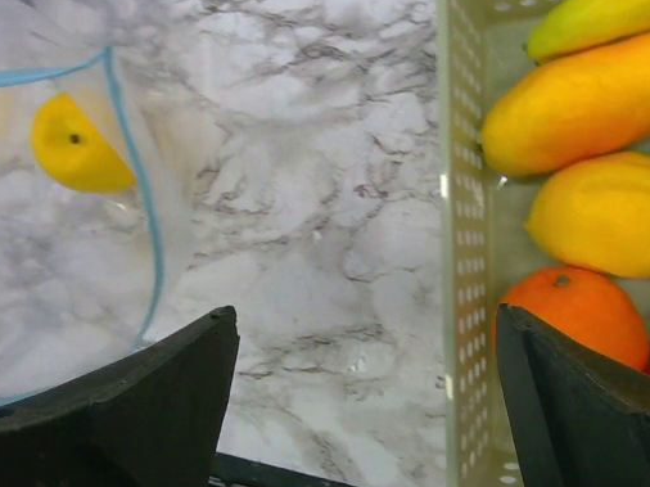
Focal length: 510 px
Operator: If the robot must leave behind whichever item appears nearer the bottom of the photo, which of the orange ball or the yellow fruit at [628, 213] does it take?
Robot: the yellow fruit
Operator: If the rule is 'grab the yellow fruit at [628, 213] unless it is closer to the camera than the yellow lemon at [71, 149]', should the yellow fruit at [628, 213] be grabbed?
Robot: no
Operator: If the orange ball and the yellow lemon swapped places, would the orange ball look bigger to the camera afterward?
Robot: no
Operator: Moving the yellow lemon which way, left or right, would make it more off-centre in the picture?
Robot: left
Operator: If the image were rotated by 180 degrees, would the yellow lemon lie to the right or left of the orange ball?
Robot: right
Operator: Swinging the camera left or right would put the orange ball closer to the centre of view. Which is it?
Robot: right
